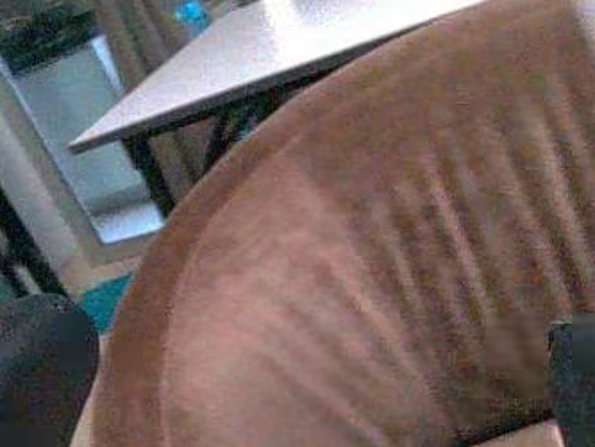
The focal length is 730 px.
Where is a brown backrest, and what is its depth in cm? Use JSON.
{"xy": [335, 319], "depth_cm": 63.9}
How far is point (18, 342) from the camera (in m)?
0.08
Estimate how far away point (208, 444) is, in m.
0.56
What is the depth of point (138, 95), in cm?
110.0
